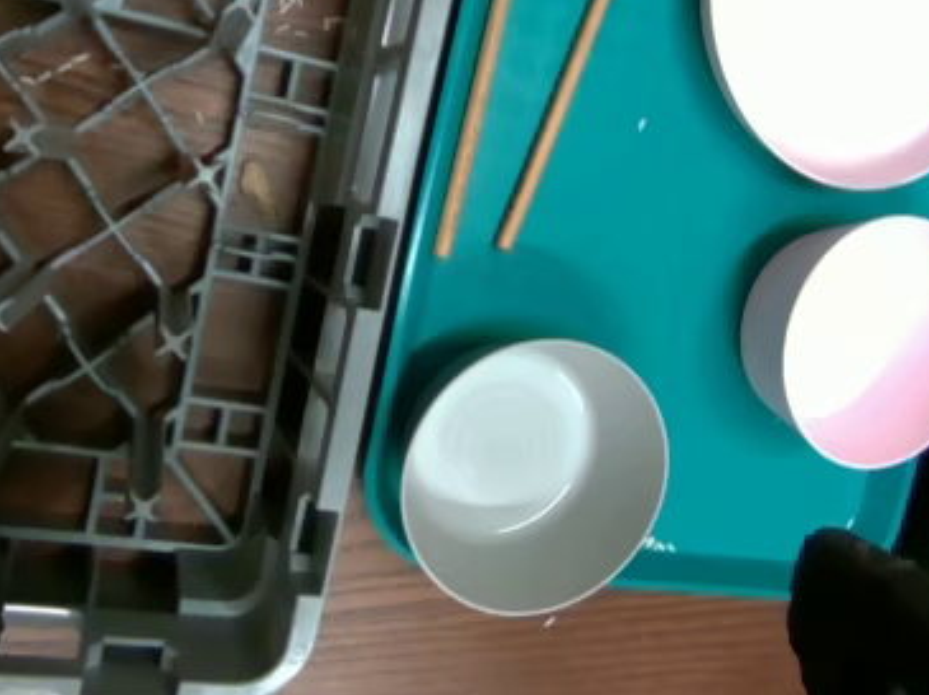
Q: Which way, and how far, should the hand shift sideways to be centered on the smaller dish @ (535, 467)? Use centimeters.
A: right by 6.4 cm
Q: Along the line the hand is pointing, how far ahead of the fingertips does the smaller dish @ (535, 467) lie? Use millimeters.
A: 238 mm
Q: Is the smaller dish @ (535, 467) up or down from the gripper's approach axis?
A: down
